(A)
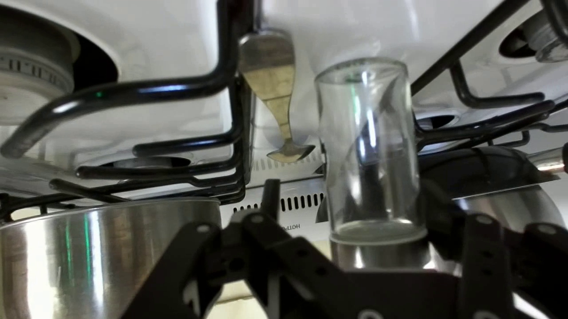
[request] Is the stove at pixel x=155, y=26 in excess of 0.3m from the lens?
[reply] Nope.
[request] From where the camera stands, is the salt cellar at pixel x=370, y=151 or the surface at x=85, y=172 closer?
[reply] The salt cellar at pixel x=370, y=151.
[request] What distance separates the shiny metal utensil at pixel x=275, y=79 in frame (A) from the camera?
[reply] 0.149m.
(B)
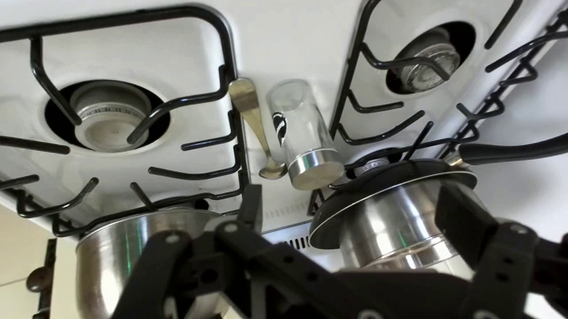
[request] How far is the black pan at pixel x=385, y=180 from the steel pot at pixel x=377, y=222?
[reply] 0.057m.
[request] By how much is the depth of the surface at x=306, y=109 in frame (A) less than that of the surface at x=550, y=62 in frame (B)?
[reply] 0.222m.
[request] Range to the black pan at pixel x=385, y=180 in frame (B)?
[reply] 0.406m.
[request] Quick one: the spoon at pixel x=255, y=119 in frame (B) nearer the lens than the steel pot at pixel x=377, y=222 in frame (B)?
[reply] Yep.
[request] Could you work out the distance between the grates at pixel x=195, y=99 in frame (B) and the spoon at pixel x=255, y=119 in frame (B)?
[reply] 0.082m.
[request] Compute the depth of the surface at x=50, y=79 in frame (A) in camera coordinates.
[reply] 0.147m.
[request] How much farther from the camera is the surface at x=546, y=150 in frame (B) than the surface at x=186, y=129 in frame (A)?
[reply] 0.092m.
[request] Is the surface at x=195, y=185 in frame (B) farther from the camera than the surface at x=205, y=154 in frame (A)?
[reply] Yep.
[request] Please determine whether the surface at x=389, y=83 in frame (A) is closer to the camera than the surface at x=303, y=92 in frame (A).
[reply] Yep.
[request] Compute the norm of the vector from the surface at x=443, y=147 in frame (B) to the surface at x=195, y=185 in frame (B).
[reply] 0.372m.
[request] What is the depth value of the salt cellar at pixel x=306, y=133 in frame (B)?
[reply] 0.276m.
